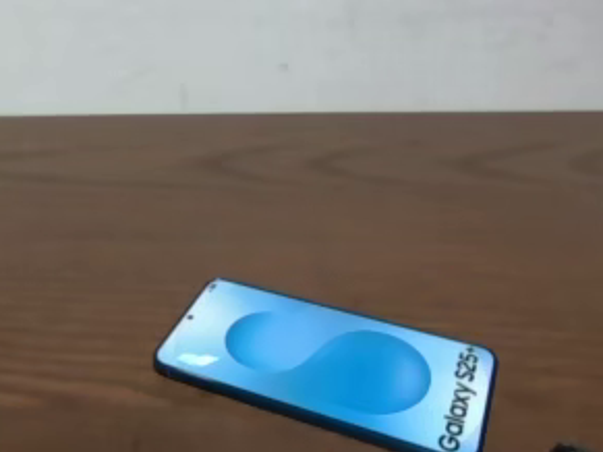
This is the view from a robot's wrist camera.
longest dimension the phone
about 15.6 cm
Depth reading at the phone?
about 31.6 cm
